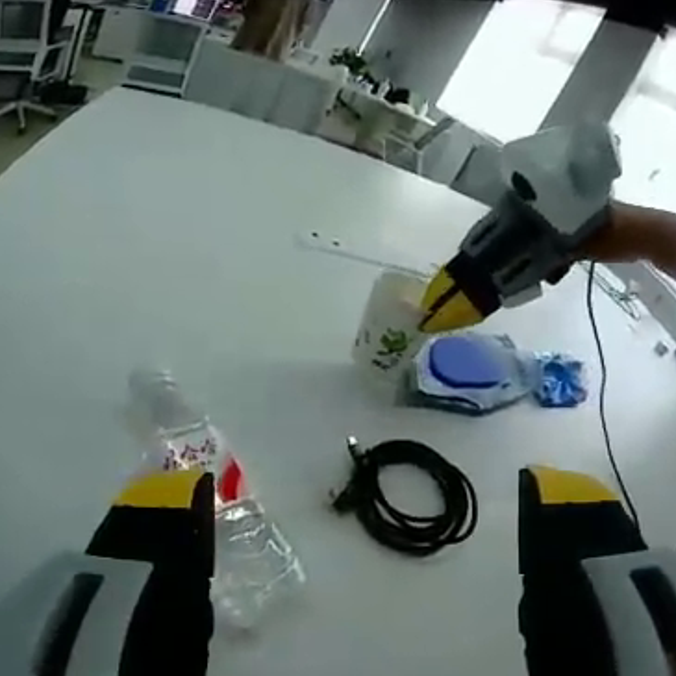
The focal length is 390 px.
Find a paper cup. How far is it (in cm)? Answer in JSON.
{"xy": [389, 339], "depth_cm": 32.1}
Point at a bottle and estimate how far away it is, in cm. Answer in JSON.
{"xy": [258, 567], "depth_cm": 16.7}
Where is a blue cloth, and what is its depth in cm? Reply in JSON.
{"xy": [560, 389], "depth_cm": 51.9}
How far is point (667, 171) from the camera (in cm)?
197.1
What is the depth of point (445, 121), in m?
2.833
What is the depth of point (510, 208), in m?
0.288
